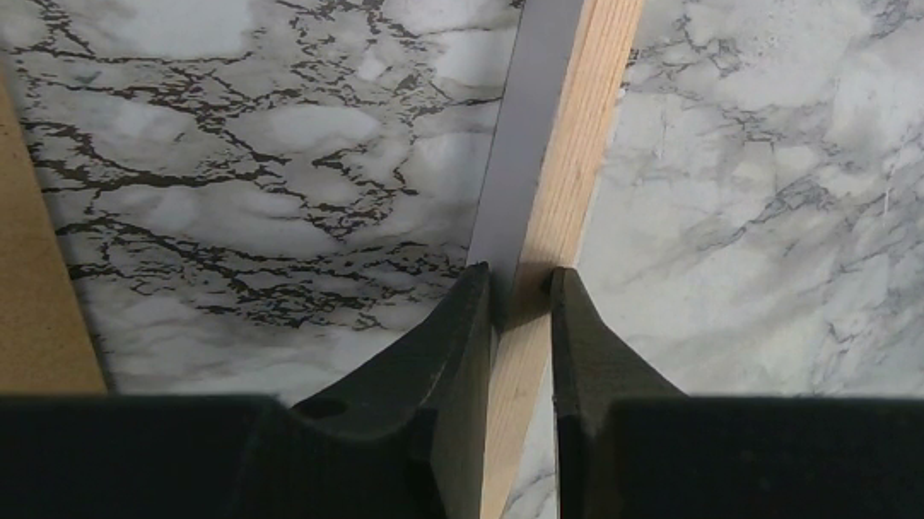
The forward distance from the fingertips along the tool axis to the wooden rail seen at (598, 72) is 2.4 centimetres.
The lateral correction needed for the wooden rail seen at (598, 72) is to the right.
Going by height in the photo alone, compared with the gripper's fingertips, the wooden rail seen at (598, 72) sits higher.
